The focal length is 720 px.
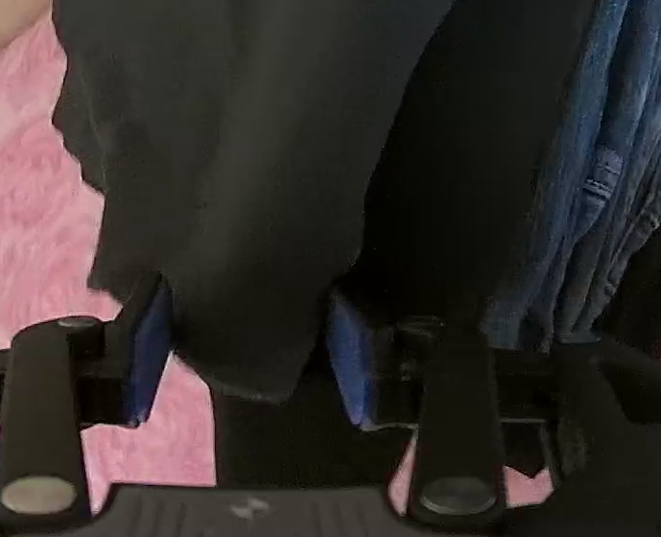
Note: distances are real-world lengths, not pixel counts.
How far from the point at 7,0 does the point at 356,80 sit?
0.499m

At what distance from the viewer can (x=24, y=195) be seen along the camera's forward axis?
52.2 centimetres

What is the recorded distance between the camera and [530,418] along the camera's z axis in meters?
0.099

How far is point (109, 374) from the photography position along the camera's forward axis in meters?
0.099

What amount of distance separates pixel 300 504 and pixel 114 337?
0.052 meters

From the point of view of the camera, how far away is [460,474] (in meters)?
0.072

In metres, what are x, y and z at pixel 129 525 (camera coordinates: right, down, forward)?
(-0.018, 0.025, 0.062)

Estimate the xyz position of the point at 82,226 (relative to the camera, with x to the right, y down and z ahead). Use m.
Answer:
(-0.174, -0.026, 0.482)

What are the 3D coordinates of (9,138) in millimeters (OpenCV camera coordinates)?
(-267, -102, 544)

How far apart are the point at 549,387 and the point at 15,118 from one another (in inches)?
21.82

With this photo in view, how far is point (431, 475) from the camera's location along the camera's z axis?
0.072 meters

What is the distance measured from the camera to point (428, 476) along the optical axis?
72 millimetres

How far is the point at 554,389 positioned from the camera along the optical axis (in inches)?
3.65

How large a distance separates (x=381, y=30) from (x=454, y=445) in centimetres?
7.5

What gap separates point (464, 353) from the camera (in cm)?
9.8

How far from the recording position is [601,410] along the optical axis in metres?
0.079
